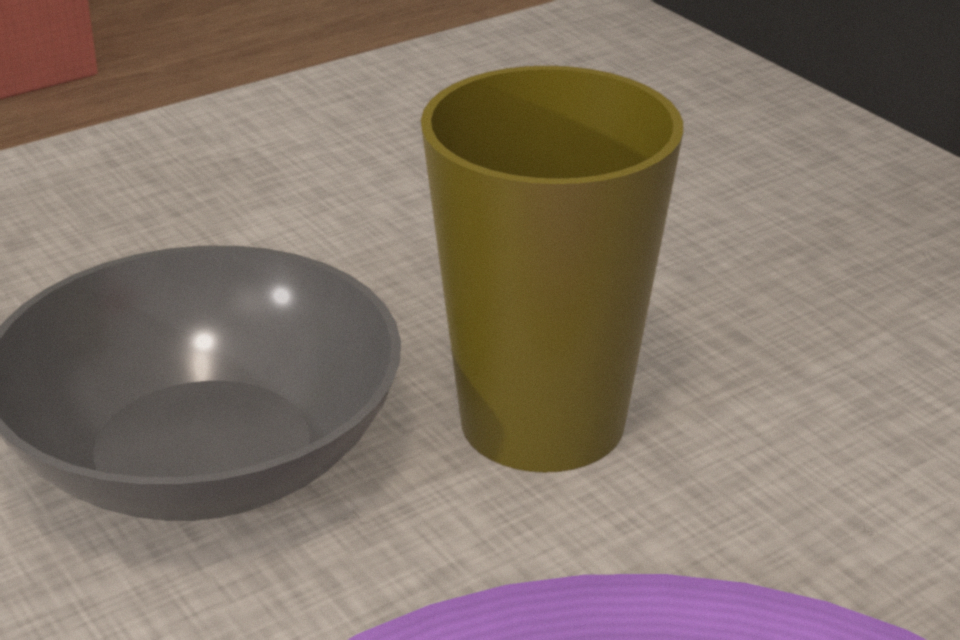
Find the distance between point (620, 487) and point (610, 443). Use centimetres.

1.7

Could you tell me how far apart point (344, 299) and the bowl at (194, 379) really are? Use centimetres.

5.8

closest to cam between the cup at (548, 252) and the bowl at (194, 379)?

cup

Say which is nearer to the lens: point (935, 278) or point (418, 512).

point (418, 512)

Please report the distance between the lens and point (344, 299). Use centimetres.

53.5

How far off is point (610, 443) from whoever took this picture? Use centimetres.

51.8

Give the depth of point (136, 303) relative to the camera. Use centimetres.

54.6

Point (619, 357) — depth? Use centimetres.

49.5

